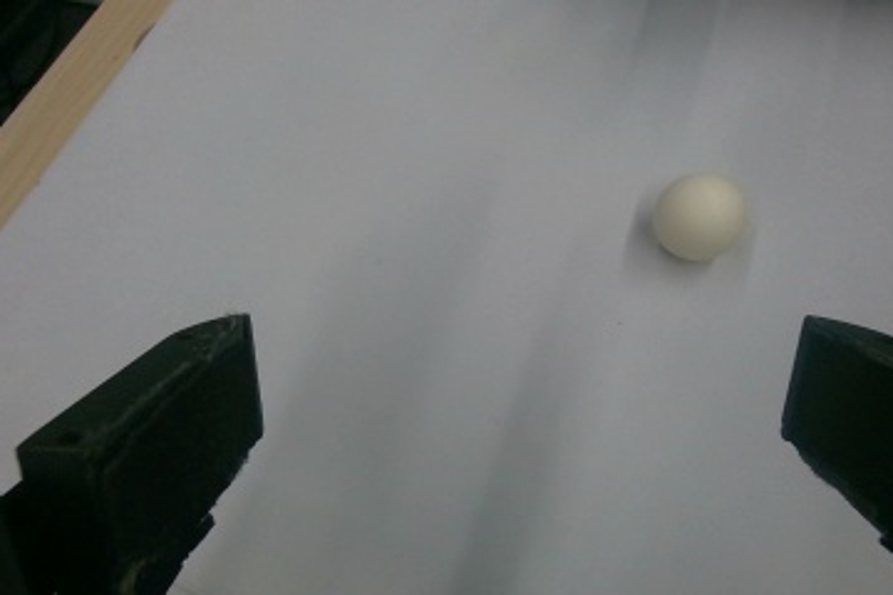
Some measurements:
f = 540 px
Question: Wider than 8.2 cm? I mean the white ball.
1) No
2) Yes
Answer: 1

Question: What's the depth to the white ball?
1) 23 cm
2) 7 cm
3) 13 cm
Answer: 1

